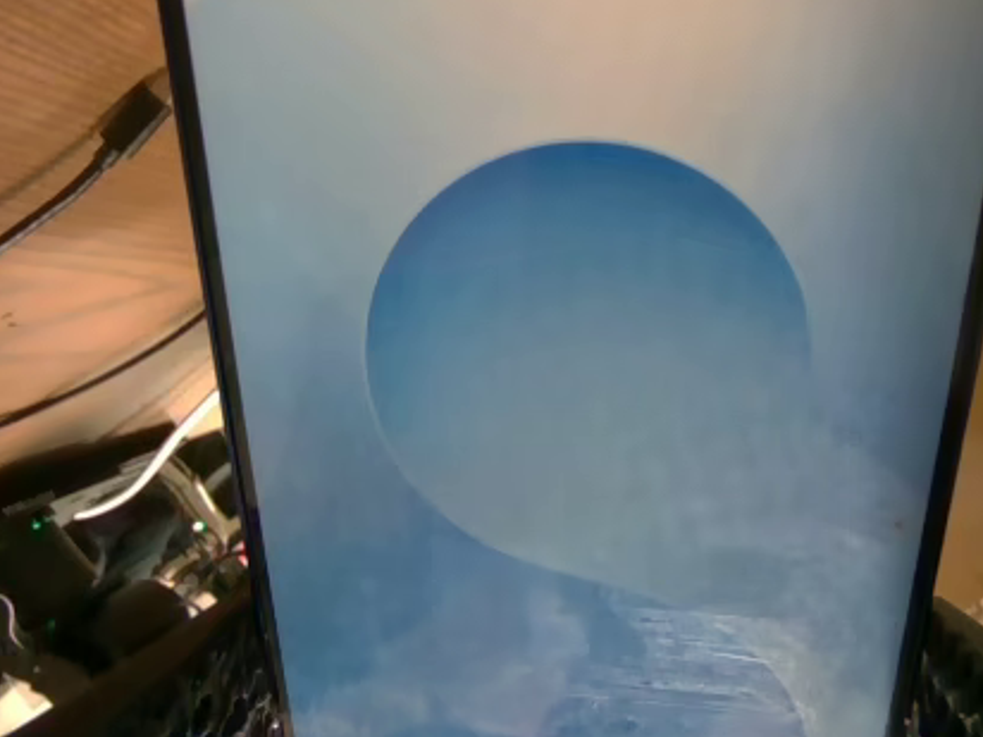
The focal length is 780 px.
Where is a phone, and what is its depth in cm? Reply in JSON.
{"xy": [602, 160], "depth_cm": 6.8}
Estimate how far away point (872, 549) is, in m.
0.08
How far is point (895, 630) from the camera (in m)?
0.08
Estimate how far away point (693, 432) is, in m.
0.08
